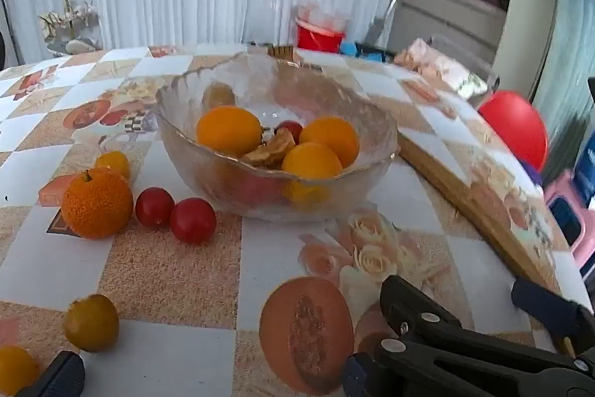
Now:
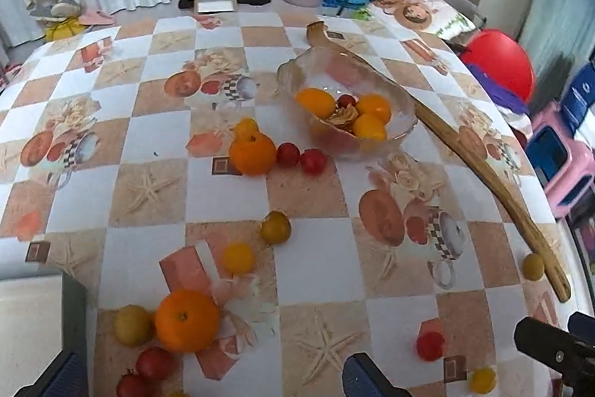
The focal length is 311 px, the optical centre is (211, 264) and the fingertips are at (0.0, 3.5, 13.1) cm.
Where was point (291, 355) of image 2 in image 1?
out of view
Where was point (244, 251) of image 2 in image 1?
[19, 357]
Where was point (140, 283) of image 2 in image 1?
out of view
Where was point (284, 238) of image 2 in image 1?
[102, 347]
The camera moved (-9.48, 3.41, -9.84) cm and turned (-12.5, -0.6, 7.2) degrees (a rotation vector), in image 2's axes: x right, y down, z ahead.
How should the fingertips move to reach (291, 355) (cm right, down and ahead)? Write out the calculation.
Match in image 1: out of view, so can't triangulate
Depth: about 19.1 cm
Right of the camera: about 5.2 cm
Down from the camera: about 5.9 cm
Offset = (right, down, depth) - fingertips = (5.2, 5.9, 19.1) - (0.0, 3.5, 13.1) = (5.2, 2.4, 6.0) cm
If I closed now, would that point be between the fingertips? no
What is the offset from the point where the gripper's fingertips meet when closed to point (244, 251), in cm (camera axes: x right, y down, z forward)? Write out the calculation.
Match in image 1: (19, 357)
Lens distortion: too large to triangulate
Depth: about 20.5 cm
Right of the camera = (x - centre x) * depth / focal length = (244 - 211) * 20.5 / 311 = 2.2 cm
Down from the camera = (y - centre y) * depth / focal length = (251 - 264) * 20.5 / 311 = -0.9 cm
Offset = (right, down, depth) - fingertips = (2.2, -0.9, 20.5) - (0.0, 3.5, 13.1) = (2.2, -4.4, 7.4) cm
If I closed now, would that point be between the fingertips? no
